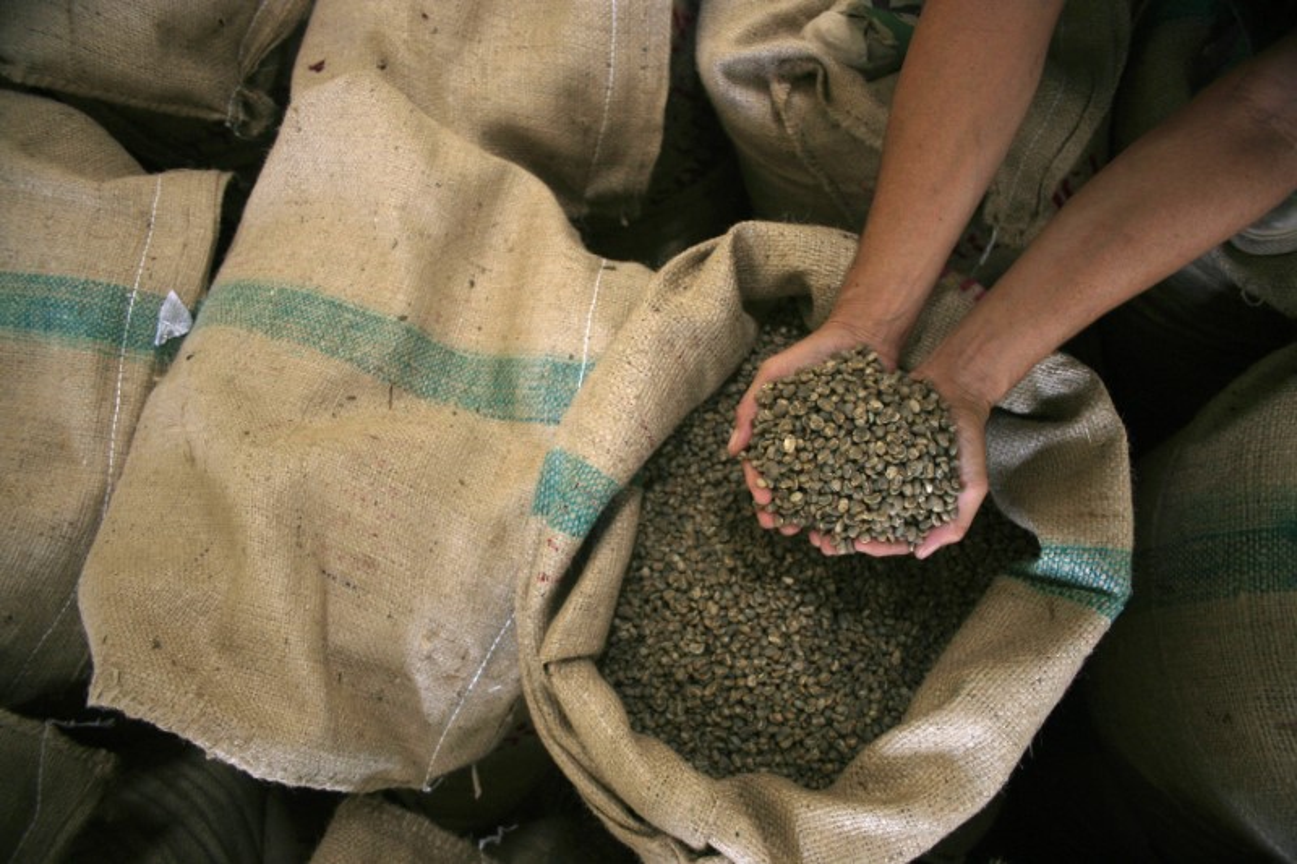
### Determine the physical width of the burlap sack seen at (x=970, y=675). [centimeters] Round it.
51

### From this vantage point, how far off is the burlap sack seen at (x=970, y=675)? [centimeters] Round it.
102

